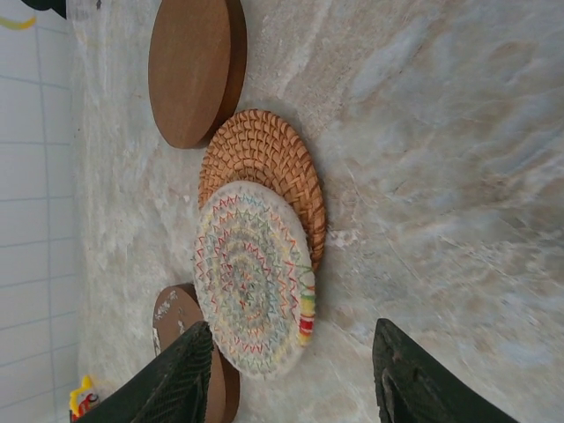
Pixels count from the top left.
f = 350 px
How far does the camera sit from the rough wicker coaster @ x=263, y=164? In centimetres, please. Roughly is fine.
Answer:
18 centimetres.
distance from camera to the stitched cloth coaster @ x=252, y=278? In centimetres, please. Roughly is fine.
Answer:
18 centimetres.
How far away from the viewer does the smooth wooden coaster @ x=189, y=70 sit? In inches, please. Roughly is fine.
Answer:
9 inches.
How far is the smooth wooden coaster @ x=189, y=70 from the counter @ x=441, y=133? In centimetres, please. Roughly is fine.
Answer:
16 centimetres.
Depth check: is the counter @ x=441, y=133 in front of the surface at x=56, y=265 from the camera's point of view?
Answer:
Yes.
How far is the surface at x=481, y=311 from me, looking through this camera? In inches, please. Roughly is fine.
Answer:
5 inches.
